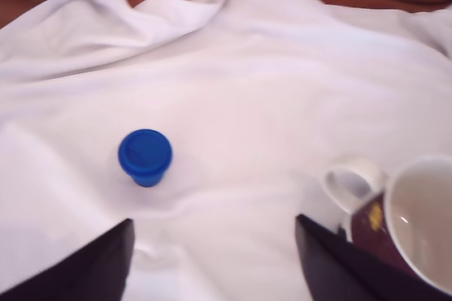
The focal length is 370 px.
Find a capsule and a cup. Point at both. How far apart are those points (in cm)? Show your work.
Capsule: pixel (145, 155), depth ≈ 26.8 cm
Cup: pixel (411, 229), depth ≈ 28.0 cm
Difference in the image plane ≈ 20.7 cm
Depth difference = 28.0 − 26.8 = 1.2 cm
Total distance = √(difference in the image plane² + depth difference²) = √(20.7² + 1.2²) = 20.7 cm
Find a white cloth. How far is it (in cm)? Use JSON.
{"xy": [245, 111], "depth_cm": 33.3}
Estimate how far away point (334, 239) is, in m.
0.108
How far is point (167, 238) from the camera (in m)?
0.273
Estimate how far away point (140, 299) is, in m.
0.253
